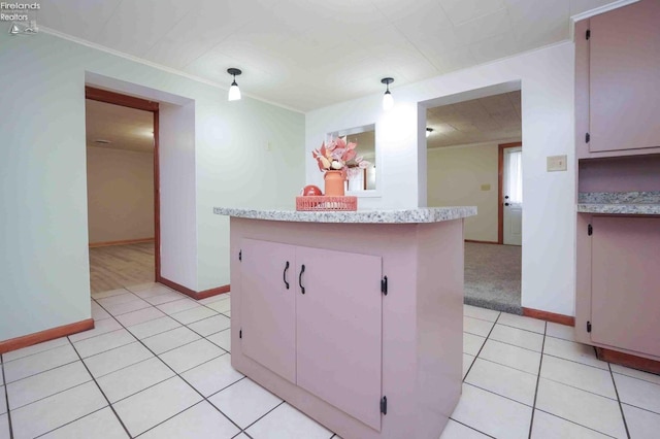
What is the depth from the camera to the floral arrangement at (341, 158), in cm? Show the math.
Opposite edges: (319, 170), (357, 144)
Physical size across the line of sight: about 23.6 cm
Size in pixels = sqrt((357 - 319)^2 + (170 - 144)^2) = 46 px
Focal length: about 290 px
Distance = focal length * physical size / size in pixels = 290 * 23.6 / 46 = 148.8 cm
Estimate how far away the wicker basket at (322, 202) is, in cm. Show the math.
Opposite edges: (295, 203), (357, 203)
Physical size across the line of sight: about 28.9 cm
Size in pixels = 357 - 295 = 62 px
Distance = focal length * physical size / size in pixels = 290 * 28.9 / 62 = 135.2 cm
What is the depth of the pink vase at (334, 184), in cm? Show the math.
Opposite edges: (334, 170), (334, 196)
Physical size across the line of sight: about 13.8 cm
Size in pixels = 196 - 170 = 26 px
Distance = focal length * physical size / size in pixels = 290 * 13.8 / 26 = 153.9 cm
